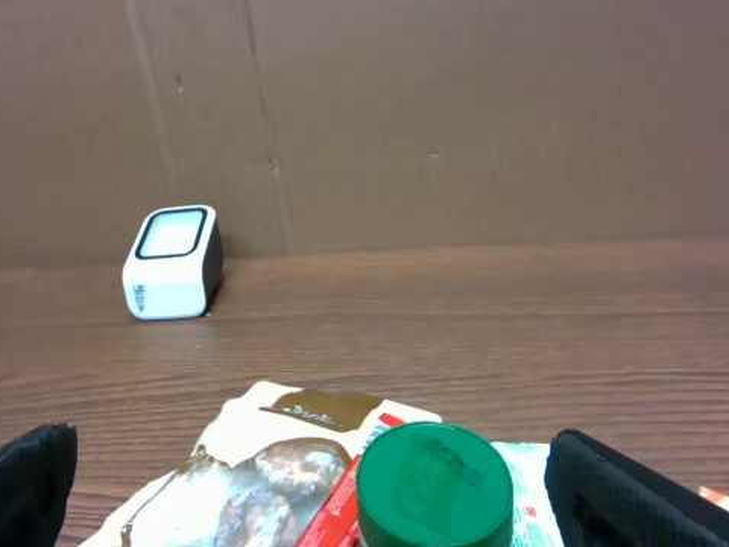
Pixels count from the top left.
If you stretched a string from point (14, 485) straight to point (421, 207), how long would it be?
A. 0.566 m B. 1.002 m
A.
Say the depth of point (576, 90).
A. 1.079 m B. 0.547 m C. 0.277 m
B.
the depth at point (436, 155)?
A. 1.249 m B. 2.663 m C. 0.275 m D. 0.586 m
D.
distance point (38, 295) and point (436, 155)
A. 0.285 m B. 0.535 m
B.
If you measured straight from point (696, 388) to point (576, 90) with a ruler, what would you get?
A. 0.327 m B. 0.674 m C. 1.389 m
A.
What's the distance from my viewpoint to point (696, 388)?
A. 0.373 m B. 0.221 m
A.
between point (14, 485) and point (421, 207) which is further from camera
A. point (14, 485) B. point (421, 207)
B.
